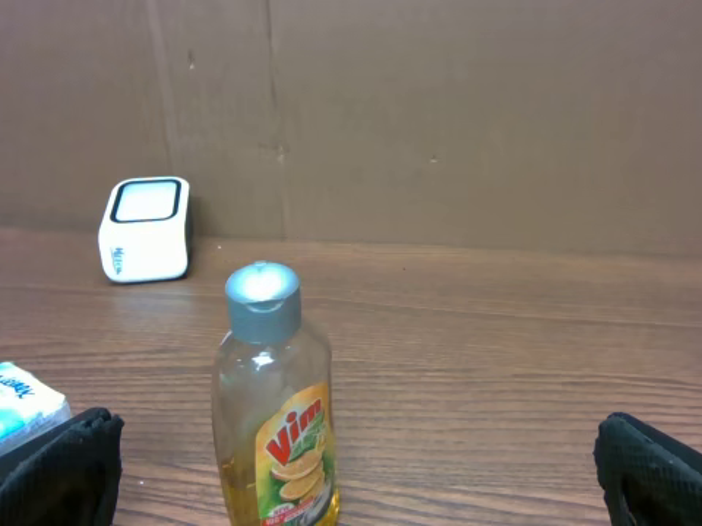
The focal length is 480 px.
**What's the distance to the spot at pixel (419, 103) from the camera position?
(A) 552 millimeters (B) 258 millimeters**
A

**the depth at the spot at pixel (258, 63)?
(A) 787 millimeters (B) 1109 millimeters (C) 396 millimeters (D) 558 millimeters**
D

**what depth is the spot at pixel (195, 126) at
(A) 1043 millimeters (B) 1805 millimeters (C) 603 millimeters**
C

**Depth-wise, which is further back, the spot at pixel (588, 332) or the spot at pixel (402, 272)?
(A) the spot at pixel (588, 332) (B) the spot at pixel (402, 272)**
B

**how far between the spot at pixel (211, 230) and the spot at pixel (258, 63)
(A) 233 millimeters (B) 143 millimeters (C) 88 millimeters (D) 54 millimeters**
A

